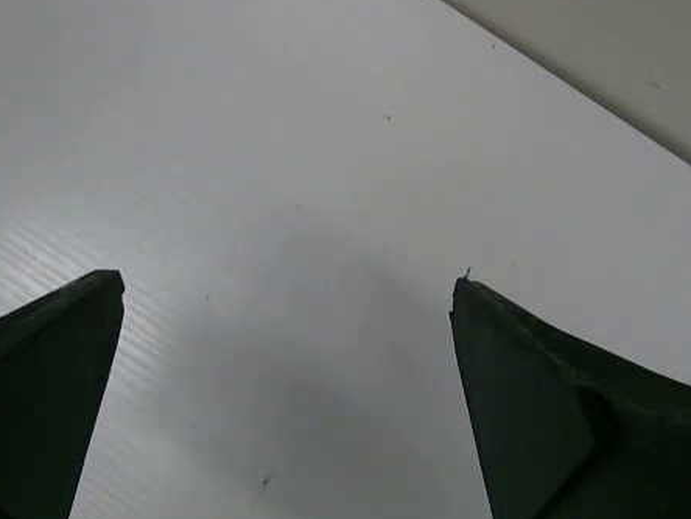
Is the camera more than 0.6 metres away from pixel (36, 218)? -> No.
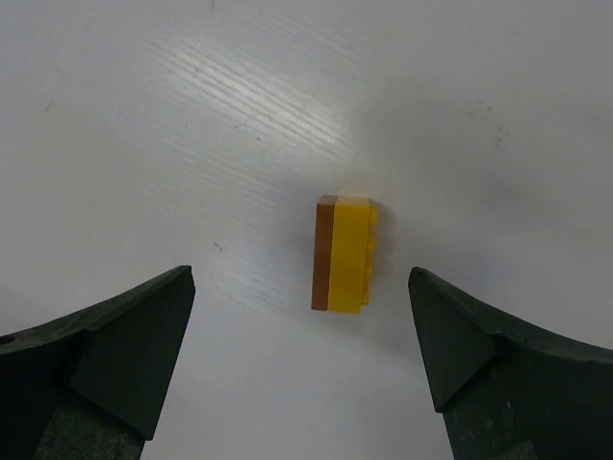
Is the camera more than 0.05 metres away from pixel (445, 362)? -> Yes.
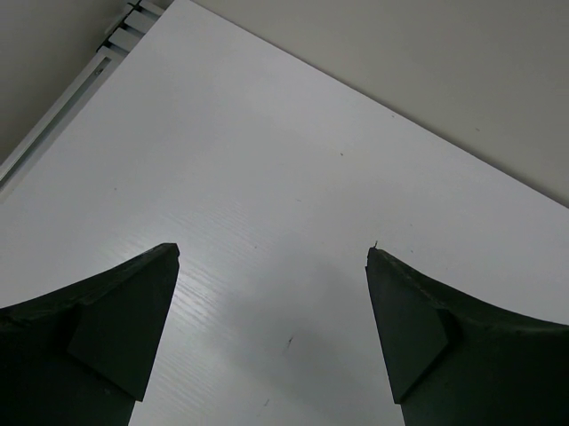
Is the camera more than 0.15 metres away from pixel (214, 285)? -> Yes.
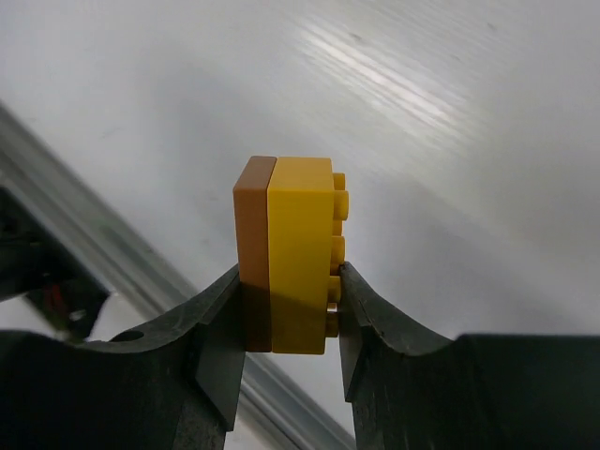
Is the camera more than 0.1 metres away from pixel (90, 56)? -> Yes.
